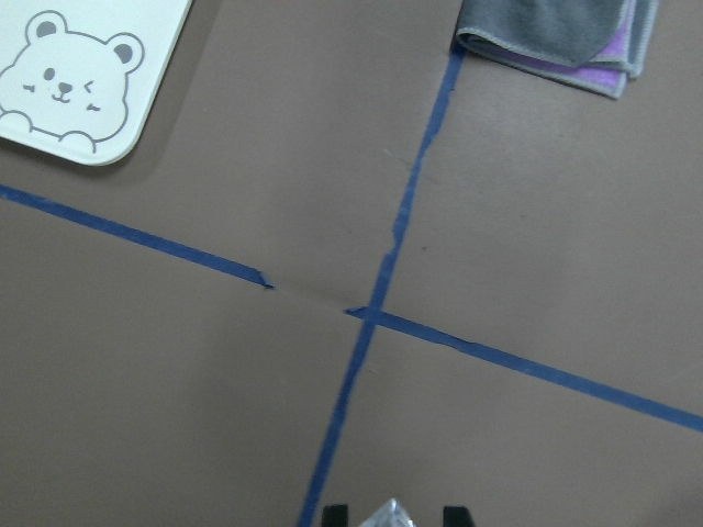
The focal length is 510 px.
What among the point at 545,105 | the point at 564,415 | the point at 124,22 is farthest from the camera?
the point at 124,22

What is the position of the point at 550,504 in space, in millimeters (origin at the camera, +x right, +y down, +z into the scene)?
(132, 162, 338)

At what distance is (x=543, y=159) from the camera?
0.366 meters

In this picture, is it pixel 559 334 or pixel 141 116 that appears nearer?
pixel 559 334

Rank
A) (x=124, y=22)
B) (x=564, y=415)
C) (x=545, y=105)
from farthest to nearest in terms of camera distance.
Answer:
(x=124, y=22) → (x=545, y=105) → (x=564, y=415)

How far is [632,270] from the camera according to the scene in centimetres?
35.3

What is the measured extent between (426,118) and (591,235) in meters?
0.145

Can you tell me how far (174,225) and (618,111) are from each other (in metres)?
0.335

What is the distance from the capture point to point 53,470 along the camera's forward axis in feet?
1.190

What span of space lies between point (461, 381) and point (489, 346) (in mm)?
31

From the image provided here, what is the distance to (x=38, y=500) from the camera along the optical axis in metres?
0.361

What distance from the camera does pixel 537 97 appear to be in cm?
37.1

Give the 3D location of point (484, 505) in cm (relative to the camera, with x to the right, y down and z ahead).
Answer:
(8.9, 16.4, 34.1)

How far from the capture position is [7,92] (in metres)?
0.397

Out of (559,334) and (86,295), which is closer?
(559,334)

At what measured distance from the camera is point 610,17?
36.1 centimetres

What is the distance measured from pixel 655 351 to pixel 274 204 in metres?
0.286

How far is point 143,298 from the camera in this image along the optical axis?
1.225 feet

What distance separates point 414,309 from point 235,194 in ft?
0.512

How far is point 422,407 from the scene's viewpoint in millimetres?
351

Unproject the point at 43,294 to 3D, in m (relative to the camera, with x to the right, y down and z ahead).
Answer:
(-0.231, 0.025, 0.378)

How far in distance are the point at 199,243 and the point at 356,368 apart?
0.483 feet
